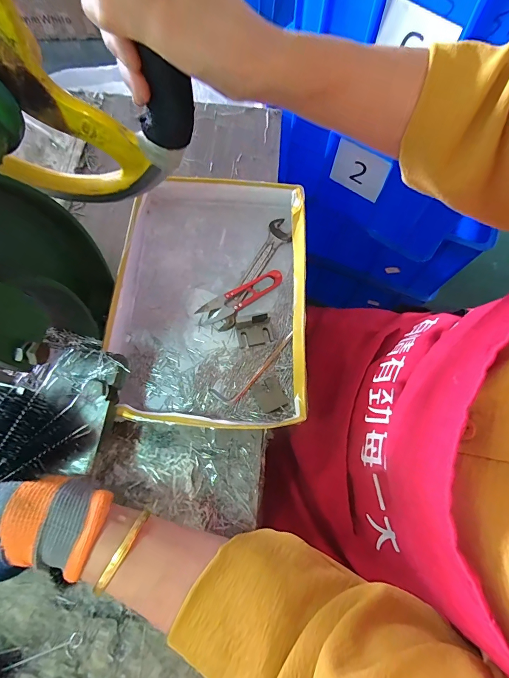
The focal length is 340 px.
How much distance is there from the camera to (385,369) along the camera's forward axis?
0.376m

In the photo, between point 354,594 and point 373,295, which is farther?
point 373,295

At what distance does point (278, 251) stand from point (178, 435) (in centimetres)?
26.1

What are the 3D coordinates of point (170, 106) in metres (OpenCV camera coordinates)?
(-0.059, -0.164, 0.242)

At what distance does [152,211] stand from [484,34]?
0.419 m

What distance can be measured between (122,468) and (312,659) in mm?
235

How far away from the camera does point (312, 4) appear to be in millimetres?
469

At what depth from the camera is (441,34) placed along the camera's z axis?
0.387m

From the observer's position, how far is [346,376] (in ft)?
1.463

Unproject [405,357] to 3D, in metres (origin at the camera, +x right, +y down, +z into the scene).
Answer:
(0.161, 0.019, 0.365)

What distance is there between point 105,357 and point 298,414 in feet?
0.659

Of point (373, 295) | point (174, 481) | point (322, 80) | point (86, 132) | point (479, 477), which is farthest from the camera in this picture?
point (373, 295)

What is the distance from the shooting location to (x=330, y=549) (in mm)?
391

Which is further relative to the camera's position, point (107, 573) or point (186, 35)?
point (107, 573)

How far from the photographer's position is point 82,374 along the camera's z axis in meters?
0.322

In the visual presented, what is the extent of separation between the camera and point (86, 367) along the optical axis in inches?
12.75

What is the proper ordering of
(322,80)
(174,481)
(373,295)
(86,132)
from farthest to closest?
(373,295) → (174,481) → (86,132) → (322,80)

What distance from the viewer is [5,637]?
309mm

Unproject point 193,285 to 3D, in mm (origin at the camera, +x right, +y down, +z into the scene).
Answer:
(-77, -68, 435)

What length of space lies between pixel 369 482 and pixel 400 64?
34.5 centimetres

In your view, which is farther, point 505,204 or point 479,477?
point 505,204

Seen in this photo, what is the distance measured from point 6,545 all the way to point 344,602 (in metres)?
0.220

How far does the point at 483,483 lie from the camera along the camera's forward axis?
17.5 cm
